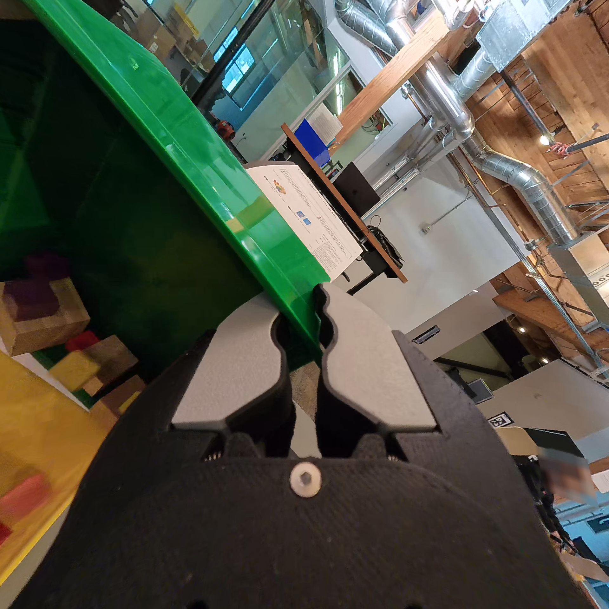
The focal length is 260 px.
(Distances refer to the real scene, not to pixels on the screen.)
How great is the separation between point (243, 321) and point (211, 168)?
0.246 ft

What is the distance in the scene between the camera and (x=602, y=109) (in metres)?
2.101

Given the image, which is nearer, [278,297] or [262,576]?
[262,576]

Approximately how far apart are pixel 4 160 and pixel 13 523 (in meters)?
0.318

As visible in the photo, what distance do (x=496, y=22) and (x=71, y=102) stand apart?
2.671 meters

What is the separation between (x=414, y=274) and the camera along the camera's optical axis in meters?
4.488

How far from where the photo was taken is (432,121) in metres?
2.789

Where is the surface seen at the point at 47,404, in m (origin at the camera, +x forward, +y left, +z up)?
(0.276, 0.278, -0.108)

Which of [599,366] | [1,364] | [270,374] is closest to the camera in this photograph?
[270,374]

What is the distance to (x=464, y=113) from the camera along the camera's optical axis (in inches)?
94.44

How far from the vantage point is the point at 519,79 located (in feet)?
9.082

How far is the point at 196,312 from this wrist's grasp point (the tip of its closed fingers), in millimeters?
127

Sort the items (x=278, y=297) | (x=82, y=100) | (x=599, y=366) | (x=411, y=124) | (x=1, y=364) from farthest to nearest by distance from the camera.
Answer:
1. (x=599, y=366)
2. (x=411, y=124)
3. (x=1, y=364)
4. (x=82, y=100)
5. (x=278, y=297)

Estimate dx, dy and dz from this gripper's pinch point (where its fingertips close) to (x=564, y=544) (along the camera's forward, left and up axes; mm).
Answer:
(2101, -2280, -2115)

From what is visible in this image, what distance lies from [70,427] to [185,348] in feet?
0.547

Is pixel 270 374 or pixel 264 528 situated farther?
pixel 270 374

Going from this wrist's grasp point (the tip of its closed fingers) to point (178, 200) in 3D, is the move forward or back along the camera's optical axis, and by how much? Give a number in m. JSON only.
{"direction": "forward", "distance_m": 0.048}

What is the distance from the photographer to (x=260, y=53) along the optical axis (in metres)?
4.269

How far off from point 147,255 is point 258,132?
5723mm

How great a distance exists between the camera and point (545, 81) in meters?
2.156

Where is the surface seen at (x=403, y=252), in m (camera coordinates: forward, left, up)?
(4.415, -1.707, 0.896)

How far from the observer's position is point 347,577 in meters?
0.039

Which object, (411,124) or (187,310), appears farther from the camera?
(411,124)

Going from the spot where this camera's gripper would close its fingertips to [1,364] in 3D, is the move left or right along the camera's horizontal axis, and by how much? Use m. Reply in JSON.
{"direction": "left", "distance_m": 0.314}

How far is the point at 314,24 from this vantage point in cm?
347.0

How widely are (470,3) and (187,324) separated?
2.820 m

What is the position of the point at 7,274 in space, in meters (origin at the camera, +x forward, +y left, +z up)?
(0.218, 0.253, 0.026)
